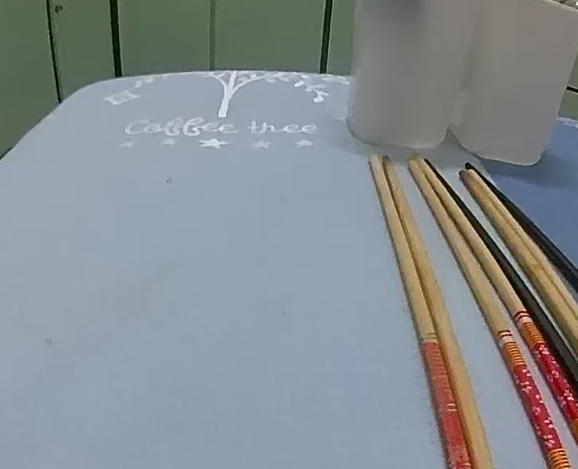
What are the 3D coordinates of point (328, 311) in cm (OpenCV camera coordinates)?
(1.5, 2.9, 18.0)

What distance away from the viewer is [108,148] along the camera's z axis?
11.79 inches

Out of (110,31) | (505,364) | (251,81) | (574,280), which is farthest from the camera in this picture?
(110,31)

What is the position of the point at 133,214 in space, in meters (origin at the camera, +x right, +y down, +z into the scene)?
(-0.075, -0.012, 0.233)

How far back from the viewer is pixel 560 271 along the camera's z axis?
0.22 m

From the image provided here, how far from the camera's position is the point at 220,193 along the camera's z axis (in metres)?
0.25

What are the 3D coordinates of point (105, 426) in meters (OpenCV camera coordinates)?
(-0.056, 0.055, 0.133)

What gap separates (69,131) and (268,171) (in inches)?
6.39

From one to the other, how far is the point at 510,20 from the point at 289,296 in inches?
8.84

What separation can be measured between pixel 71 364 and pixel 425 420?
0.12 meters

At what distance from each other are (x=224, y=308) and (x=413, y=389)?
74 mm

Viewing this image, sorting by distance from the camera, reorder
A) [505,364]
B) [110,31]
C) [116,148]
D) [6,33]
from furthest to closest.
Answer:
1. [110,31]
2. [6,33]
3. [116,148]
4. [505,364]

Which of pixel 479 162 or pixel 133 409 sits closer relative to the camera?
pixel 133 409

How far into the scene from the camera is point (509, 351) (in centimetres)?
16.2

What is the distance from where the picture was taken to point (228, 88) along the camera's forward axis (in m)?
0.40

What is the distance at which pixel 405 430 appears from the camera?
5.37 inches

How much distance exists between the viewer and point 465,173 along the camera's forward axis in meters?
0.28

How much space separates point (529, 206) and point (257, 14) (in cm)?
181.9

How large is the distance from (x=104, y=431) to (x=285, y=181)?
167 mm

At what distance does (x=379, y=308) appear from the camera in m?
0.18

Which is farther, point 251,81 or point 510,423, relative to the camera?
point 251,81

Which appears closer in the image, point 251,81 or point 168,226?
point 168,226

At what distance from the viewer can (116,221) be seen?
0.748 feet
